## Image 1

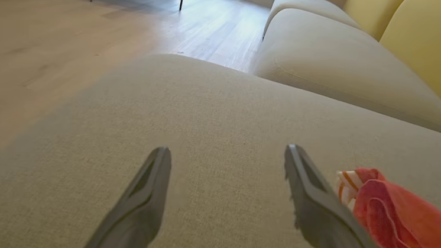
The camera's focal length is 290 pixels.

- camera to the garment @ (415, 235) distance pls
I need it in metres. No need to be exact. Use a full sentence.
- The range from the camera to the garment @ (415, 235) is 0.22 m.
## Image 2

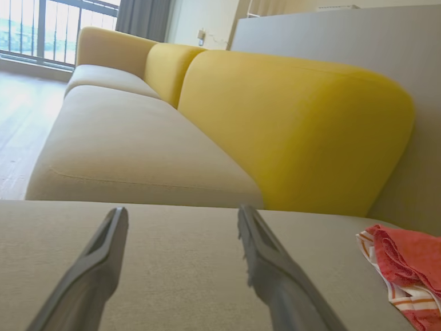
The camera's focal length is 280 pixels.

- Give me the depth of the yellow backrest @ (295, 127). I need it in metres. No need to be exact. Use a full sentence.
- The distance from the camera to the yellow backrest @ (295, 127) is 0.77 m.
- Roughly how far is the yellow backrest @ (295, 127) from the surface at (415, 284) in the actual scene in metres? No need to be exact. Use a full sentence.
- The distance of the yellow backrest @ (295, 127) from the surface at (415, 284) is about 0.47 m.
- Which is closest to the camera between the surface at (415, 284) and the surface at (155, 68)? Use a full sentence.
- Out of the surface at (415, 284) and the surface at (155, 68), closest to the camera is the surface at (415, 284).
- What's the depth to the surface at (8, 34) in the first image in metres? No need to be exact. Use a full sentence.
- The estimated depth of the surface at (8, 34) in the first image from the camera is 1.27 m.
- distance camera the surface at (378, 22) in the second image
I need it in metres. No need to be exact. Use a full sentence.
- The depth of the surface at (378, 22) in the second image is 0.96 m.
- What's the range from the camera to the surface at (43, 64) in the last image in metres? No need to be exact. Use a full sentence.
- From the lens, the surface at (43, 64) in the last image is about 3.29 m away.
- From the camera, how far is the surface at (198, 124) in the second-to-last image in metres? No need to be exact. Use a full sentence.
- The surface at (198, 124) in the second-to-last image sits 0.35 m from the camera.
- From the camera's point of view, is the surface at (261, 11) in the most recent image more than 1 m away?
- yes
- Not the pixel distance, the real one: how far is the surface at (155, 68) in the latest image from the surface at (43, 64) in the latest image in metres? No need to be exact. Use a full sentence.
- The direct distance between the surface at (155, 68) in the latest image and the surface at (43, 64) in the latest image works out to 2.02 m.
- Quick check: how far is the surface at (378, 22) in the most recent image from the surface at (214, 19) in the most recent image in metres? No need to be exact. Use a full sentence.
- The segment joining the surface at (378, 22) in the most recent image and the surface at (214, 19) in the most recent image has a length of 1.44 m.
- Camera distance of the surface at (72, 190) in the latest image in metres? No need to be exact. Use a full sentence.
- From where the picture was taken, the surface at (72, 190) in the latest image is about 0.53 m away.
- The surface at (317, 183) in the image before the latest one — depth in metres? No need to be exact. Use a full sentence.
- The surface at (317, 183) in the image before the latest one sits 0.09 m from the camera.
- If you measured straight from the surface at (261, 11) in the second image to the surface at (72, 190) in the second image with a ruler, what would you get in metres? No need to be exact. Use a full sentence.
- The surface at (72, 190) in the second image lies at a distance from the surface at (261, 11) in the second image of about 1.75 m.
